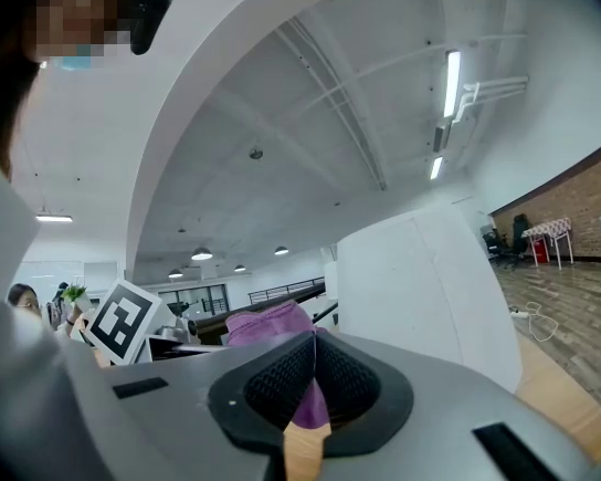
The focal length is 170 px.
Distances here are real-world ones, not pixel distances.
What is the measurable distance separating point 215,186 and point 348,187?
4.044 meters

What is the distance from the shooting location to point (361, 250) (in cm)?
14.3

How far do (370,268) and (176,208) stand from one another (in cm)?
528.1

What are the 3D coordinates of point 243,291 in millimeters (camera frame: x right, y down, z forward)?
(-2624, 2297, 7256)

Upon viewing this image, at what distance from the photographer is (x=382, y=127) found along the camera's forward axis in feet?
9.331

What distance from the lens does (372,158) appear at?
3.860 meters

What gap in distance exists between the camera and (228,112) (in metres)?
2.158

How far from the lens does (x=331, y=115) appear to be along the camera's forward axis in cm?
257.4

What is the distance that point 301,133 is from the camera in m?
2.914

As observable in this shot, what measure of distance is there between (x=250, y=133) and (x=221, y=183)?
154.9 cm

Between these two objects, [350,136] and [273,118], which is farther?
[350,136]

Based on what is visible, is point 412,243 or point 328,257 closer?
point 412,243

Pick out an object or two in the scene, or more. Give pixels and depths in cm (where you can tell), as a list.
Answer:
- cloth (265, 323): 16.4 cm
- shade (428, 289)

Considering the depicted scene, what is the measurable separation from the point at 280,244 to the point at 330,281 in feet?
20.584

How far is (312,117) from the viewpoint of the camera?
8.497 ft

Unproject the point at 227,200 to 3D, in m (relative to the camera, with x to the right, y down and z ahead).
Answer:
(-2.088, -1.134, 4.524)

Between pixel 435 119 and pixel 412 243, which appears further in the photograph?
pixel 435 119

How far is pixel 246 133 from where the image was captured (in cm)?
264.6
